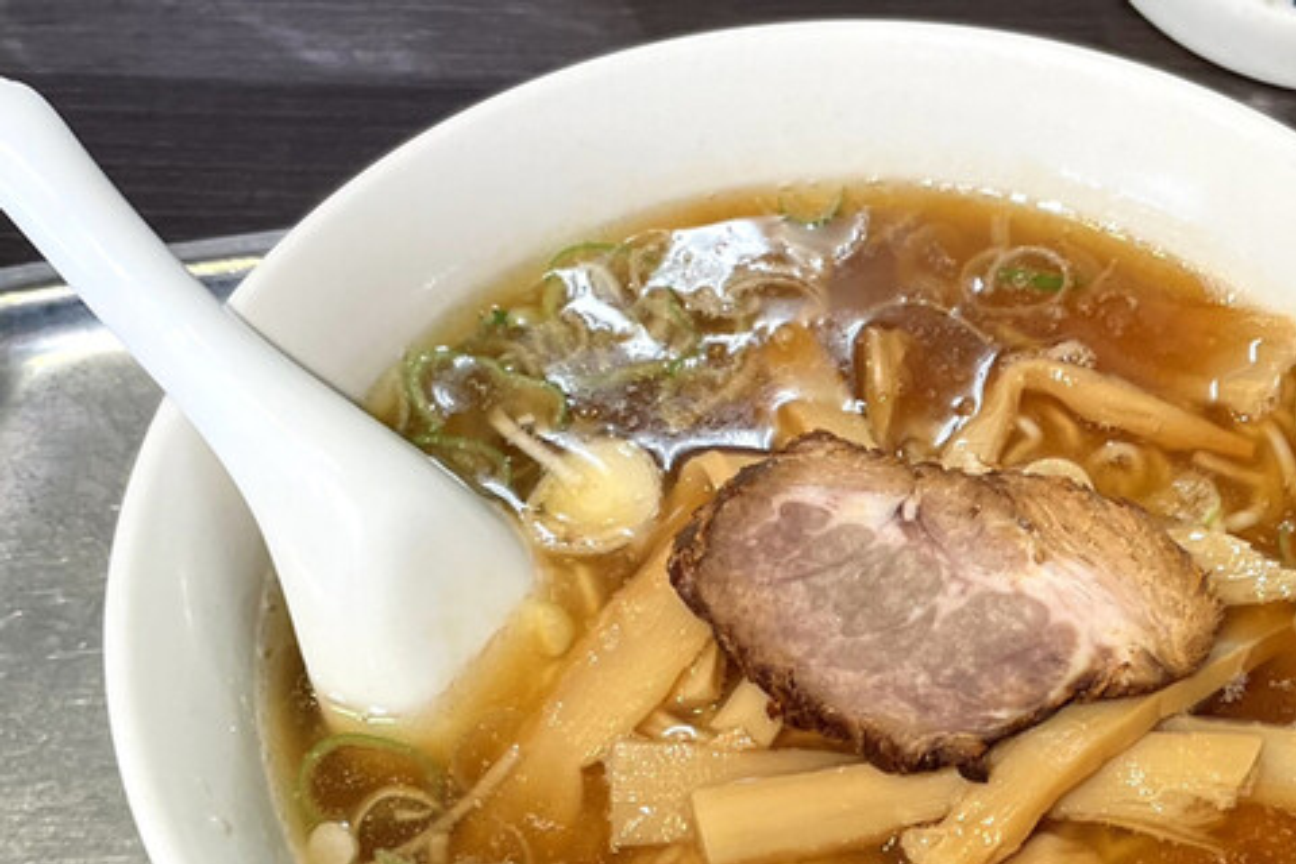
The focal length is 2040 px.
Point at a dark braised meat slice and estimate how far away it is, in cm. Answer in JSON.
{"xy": [935, 600], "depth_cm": 28.9}
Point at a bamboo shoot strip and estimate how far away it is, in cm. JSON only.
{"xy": [1067, 762], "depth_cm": 28.4}
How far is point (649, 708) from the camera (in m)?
0.30
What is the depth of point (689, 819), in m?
0.29
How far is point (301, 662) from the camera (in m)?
0.31
